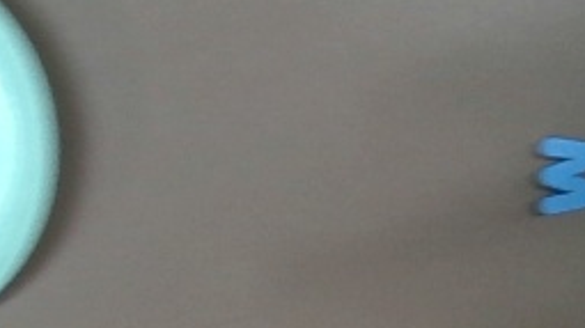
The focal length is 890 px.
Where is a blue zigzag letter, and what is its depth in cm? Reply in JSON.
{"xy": [576, 191], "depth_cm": 45.0}
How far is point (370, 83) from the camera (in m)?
0.445
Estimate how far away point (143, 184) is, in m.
0.451
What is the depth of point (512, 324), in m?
0.464
